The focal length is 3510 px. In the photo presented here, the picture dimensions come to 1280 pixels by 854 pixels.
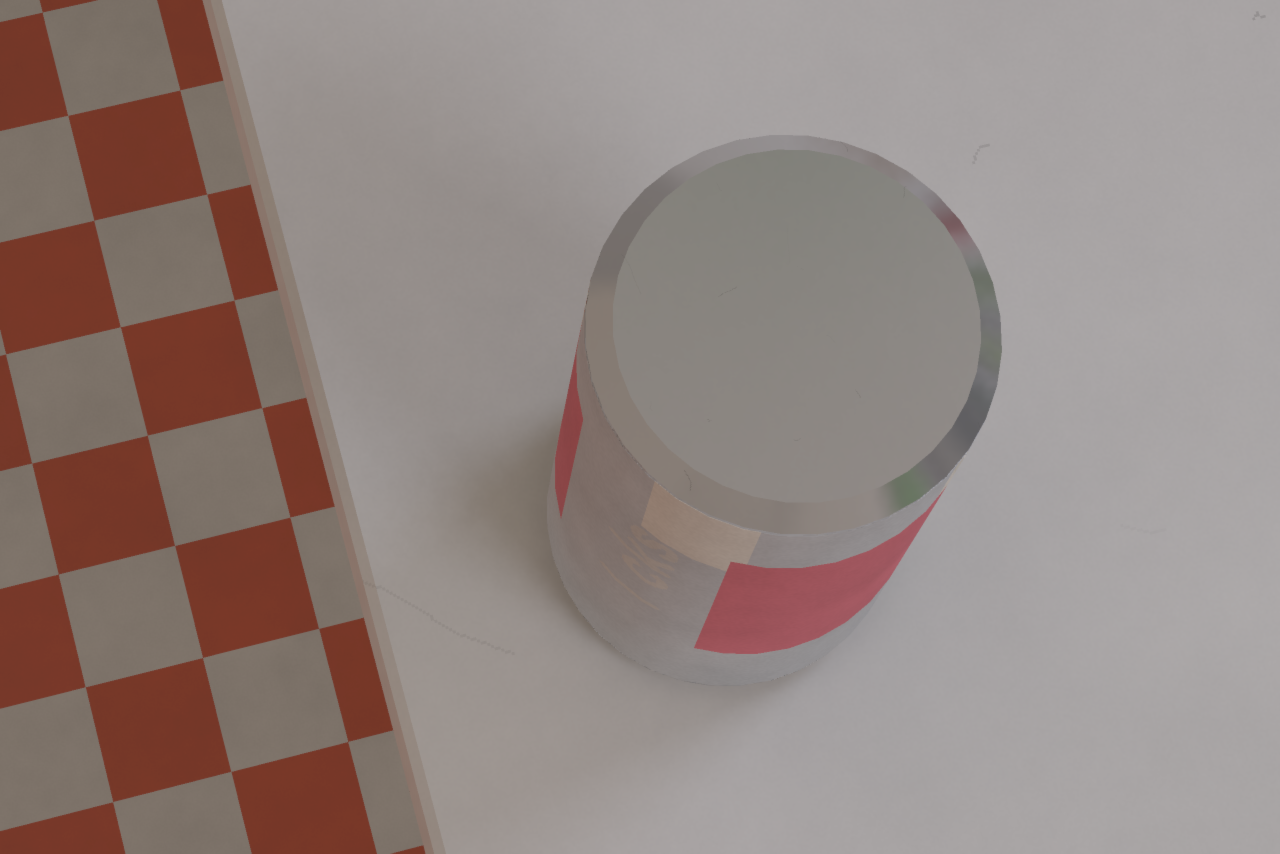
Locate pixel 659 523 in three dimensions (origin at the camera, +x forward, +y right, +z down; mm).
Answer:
(561, 3, 15)

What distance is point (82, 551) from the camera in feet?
4.997

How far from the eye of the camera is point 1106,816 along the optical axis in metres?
0.654

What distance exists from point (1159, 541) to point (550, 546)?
4.59 inches

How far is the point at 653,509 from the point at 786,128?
0.496 ft

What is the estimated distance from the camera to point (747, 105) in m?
0.688

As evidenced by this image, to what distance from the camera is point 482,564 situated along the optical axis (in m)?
0.658

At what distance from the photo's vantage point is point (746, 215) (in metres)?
0.552

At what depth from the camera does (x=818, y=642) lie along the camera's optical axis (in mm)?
632

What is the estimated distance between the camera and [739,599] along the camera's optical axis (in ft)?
1.919

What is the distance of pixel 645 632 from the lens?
0.627 m

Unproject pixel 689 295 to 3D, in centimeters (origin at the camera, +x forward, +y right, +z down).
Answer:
(54.7, 0.8, -2.1)

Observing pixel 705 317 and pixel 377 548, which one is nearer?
pixel 705 317

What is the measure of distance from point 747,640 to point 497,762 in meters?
0.062

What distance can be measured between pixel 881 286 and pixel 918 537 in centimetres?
12.5

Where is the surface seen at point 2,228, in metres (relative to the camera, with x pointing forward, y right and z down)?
(1.561, -0.284, -0.088)

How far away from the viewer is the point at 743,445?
541 millimetres

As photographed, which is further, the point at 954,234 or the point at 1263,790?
the point at 1263,790

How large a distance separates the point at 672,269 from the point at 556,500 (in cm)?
9.3

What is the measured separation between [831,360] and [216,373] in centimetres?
102.7
